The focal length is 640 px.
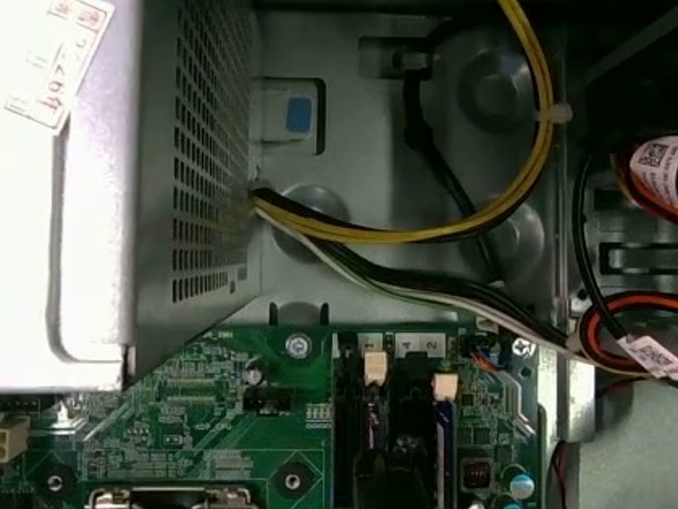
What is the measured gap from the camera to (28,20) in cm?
6.7

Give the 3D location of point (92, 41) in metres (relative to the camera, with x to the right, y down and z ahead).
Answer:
(-0.026, -0.023, 0.067)

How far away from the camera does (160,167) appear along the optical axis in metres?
0.080

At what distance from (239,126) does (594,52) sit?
133 millimetres

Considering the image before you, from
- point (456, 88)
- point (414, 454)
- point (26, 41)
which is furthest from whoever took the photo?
point (456, 88)

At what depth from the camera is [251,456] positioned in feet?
0.688

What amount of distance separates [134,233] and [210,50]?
58mm

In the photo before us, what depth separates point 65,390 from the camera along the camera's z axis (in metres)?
0.067

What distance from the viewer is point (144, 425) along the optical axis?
8.21 inches

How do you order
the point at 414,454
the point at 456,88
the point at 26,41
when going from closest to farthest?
the point at 26,41 < the point at 414,454 < the point at 456,88

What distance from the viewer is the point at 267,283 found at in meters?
0.220

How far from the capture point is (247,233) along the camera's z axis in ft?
0.590

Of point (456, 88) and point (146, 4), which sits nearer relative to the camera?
point (146, 4)

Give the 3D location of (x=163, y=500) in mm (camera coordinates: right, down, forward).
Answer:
(-56, 78, 206)

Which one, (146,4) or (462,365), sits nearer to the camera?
(146,4)

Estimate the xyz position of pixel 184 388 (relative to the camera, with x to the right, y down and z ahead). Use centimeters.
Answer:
(-5.0, 4.3, 20.9)

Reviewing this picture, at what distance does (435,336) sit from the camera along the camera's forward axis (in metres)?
0.212

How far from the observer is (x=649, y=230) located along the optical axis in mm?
219

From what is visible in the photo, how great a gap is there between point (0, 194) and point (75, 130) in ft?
0.033

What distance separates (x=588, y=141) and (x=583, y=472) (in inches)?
4.62

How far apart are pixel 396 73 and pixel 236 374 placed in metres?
0.116

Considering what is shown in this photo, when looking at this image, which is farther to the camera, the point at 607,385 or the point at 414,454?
the point at 607,385
